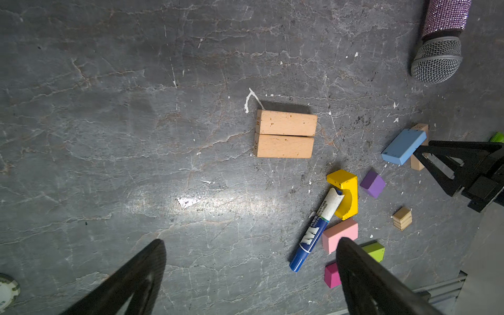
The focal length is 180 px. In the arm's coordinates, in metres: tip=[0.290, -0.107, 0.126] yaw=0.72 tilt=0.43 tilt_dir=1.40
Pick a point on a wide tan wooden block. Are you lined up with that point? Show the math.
Wide tan wooden block: at (272, 146)
Going straight down, the gripper lands at: (214, 176)
Gap right in the picture ≈ 0.064 m
Gap up in the picture ≈ 0.032 m
Picture right, in the arm's axes = (cos(yaw), sin(yaw)) = (cos(0.72), sin(0.72)) = (0.752, 0.659)
Picture up, in the arm's axes = (-sin(yaw), cos(yaw)) = (-0.659, 0.752)
Move = gap right × picture right + gap up × picture up = 0.064 × (0.752, 0.659) + 0.032 × (-0.659, 0.752) = (0.027, 0.066) m
Target = tip + move = (0.290, -0.107) + (0.027, 0.066) = (0.317, -0.041) m
Length of the move = √(0.027² + 0.066²) = 0.071 m
Lined up (within 0.02 m)? 0.071 ≥ 0.02, so no
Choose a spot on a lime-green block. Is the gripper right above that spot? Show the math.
Lime-green block: at (375, 248)
Going straight down, the gripper lands at: (214, 176)
Gap right in the picture ≈ 0.286 m
Gap up in the picture ≈ -0.163 m
Picture right, in the arm's axes = (cos(yaw), sin(yaw)) = (cos(0.72), sin(0.72)) = (0.752, 0.659)
Picture up, in the arm's axes = (-sin(yaw), cos(yaw)) = (-0.659, 0.752)
Move = gap right × picture right + gap up × picture up = 0.286 × (0.752, 0.659) + (-0.163) × (-0.659, 0.752) = (0.322, 0.066) m
Target = tip + move = (0.290, -0.107) + (0.322, 0.066) = (0.612, -0.041) m
Length of the move = √(0.322² + 0.066²) = 0.329 m
Lined up (within 0.02 m)? 0.329 ≥ 0.02, so no
